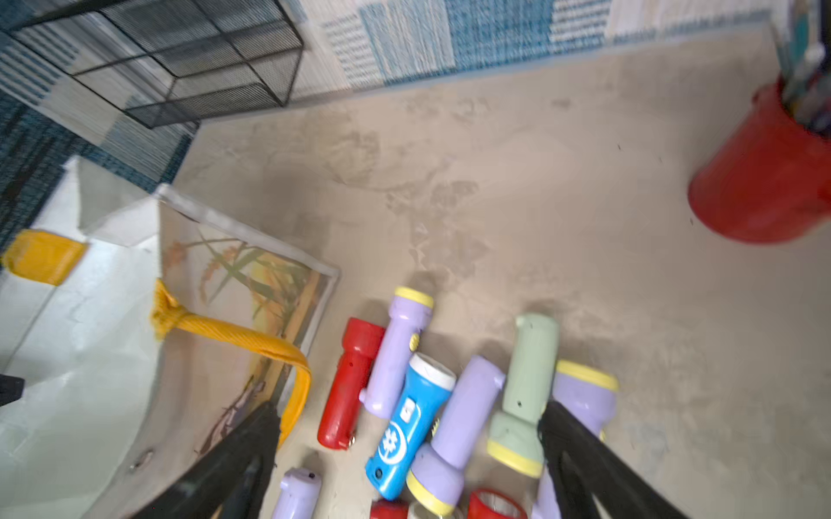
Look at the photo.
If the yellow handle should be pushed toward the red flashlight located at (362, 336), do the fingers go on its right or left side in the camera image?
Left
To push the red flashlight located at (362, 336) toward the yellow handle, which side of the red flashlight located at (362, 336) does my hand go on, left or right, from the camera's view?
Right
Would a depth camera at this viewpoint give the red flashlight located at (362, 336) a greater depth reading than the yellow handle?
Yes
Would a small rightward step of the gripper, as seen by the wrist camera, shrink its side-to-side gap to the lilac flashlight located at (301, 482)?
No
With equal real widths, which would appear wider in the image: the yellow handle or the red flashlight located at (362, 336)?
The yellow handle
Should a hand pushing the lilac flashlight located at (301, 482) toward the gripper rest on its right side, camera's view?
No
